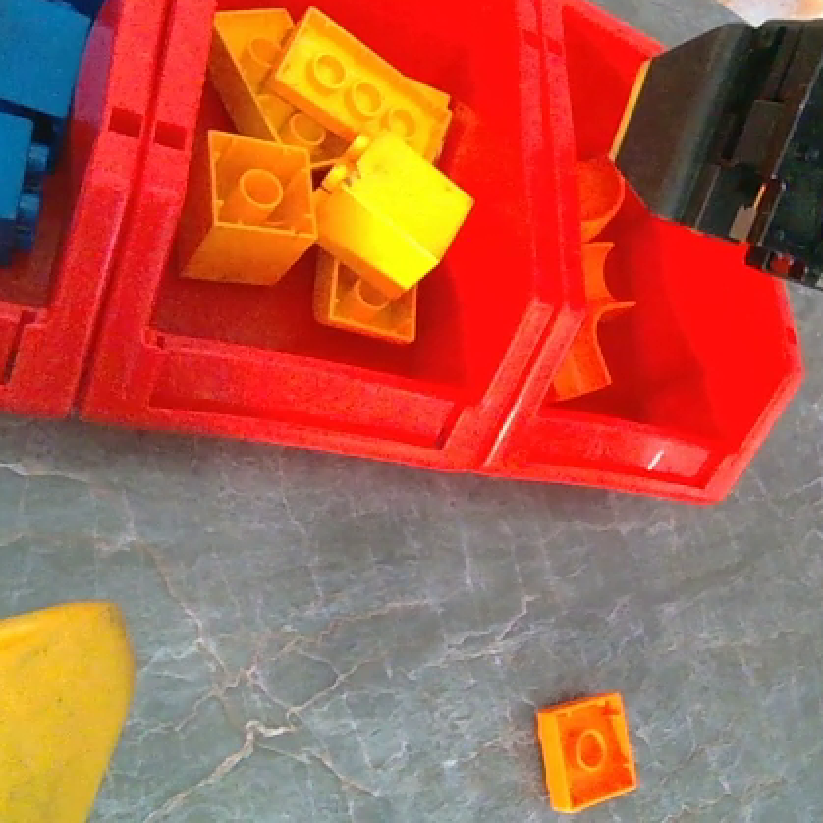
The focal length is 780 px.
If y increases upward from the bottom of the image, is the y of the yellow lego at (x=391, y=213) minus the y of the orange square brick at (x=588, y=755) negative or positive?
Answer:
Positive.
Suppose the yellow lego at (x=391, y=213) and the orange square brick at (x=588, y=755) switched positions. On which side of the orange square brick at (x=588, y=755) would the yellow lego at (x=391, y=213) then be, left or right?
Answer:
Right.
